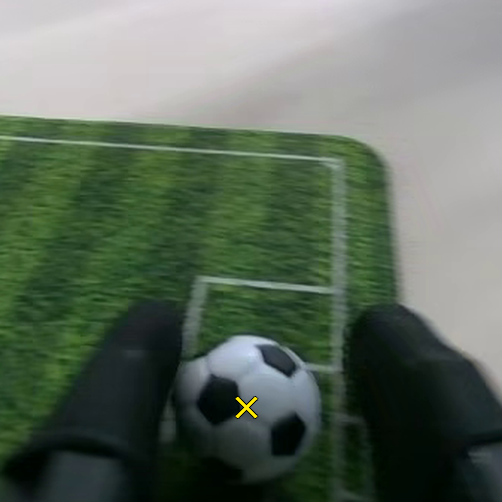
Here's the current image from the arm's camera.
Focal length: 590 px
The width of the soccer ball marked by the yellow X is 2.7 cm.
